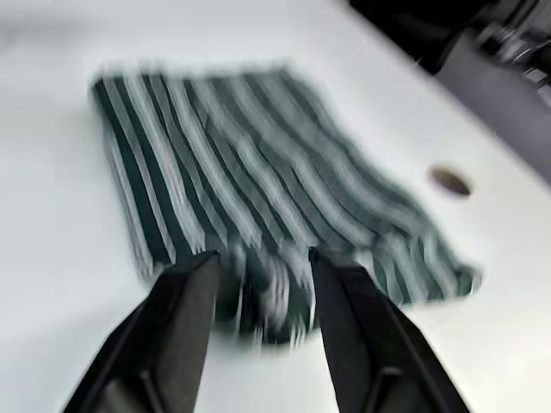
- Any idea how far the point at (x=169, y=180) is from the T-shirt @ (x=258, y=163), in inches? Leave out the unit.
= 2.8
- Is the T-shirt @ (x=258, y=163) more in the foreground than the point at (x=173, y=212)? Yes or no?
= no
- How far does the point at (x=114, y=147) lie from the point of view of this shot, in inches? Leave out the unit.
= 8.0
